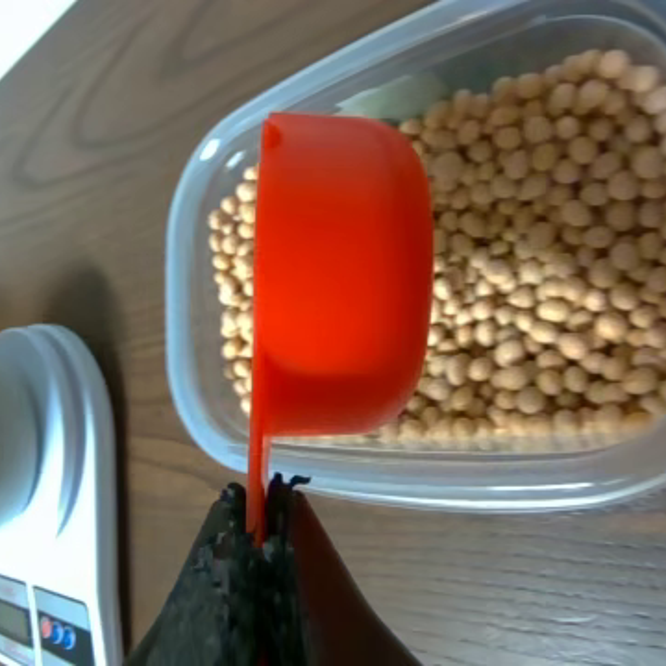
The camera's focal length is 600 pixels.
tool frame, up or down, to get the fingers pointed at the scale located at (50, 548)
down
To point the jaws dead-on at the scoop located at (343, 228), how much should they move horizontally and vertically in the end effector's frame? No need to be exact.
right 0.02 metres; up 0.05 metres
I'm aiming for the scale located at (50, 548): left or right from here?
left
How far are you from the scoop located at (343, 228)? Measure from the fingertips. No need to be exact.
approx. 0.05 metres
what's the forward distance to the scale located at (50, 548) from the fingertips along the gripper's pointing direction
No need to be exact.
approx. 0.20 metres
